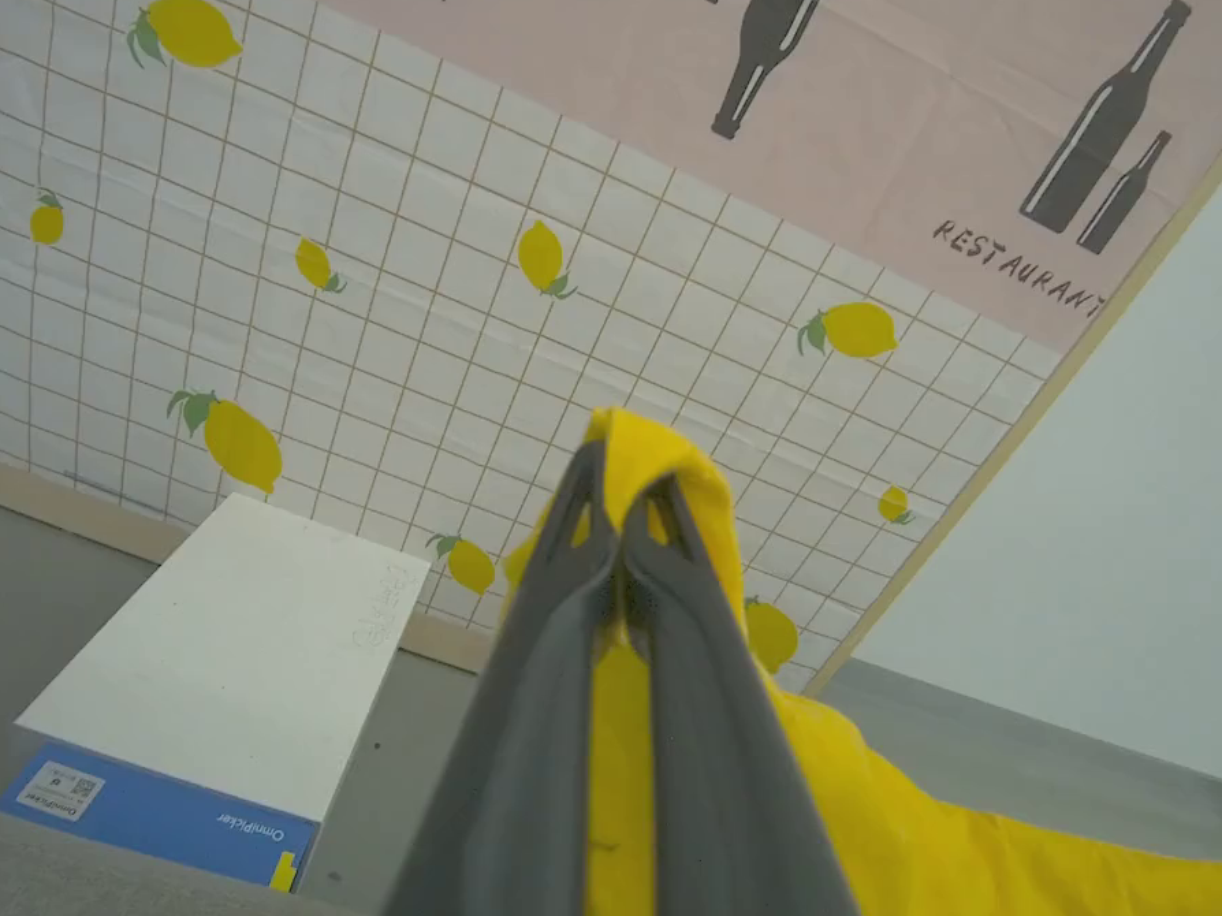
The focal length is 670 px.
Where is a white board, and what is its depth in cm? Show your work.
Position in the image: (219, 689)
Opposite edges: (122, 607), (374, 699)
Size in the image = √((374 - 122)² + (699 - 607)²) = 268 px
Actual size ≈ 22.0 cm
Distance from the camera = focal length × actual size / size in the image = 670 × 22.0 / 268 = 55.0 cm
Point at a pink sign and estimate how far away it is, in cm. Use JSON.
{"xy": [972, 101], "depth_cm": 50.8}
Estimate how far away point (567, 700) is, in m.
0.065
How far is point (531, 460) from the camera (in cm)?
65.7
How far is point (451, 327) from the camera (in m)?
0.597
